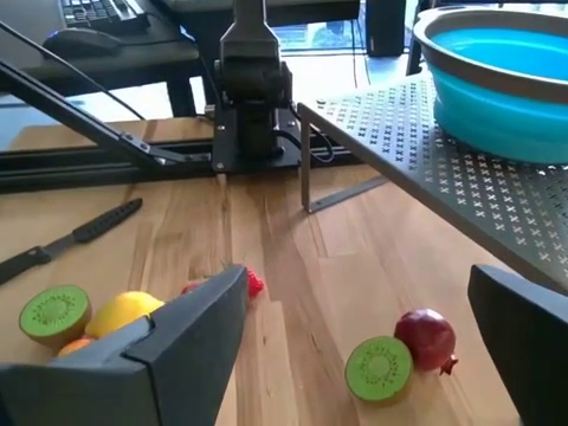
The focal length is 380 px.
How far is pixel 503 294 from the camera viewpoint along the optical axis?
0.08 meters

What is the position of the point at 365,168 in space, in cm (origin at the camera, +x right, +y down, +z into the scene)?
(11.6, -6.3, 53.3)

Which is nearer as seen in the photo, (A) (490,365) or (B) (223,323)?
(B) (223,323)

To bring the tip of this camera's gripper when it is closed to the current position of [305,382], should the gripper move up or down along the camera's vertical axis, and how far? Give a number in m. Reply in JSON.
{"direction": "down", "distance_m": 0.116}

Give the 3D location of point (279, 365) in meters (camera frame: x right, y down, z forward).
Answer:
(-0.002, 0.124, 0.314)

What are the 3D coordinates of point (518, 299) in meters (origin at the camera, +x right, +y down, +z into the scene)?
(0.051, 0.019, 0.078)

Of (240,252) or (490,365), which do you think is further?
(240,252)

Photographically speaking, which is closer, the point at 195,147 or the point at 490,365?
the point at 490,365

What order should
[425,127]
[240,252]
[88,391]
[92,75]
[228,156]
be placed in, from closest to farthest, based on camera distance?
[88,391] < [425,127] < [240,252] < [228,156] < [92,75]

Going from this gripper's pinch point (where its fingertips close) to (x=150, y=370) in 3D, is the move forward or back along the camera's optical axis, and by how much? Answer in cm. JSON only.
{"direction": "back", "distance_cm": 4.7}

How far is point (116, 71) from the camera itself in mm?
709

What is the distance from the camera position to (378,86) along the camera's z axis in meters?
0.41

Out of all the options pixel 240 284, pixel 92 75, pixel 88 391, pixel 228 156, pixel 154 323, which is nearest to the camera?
pixel 88 391

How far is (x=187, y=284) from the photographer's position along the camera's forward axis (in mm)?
385

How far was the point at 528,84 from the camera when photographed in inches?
8.59

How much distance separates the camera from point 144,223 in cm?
45.9

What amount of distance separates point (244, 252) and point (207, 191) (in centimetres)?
12.5

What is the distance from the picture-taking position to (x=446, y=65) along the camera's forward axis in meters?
0.26

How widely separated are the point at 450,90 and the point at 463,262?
197mm

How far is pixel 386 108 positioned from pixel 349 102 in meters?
0.04

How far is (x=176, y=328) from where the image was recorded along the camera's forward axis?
7.0cm

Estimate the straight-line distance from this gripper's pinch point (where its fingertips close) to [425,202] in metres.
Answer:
0.18

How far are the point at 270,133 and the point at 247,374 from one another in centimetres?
30.6

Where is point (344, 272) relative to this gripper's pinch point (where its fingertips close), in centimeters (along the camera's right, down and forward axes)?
(3.9, 4.3, 28.0)

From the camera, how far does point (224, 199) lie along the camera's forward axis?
0.49 m

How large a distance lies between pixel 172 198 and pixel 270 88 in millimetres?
182

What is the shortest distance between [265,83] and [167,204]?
0.615 ft
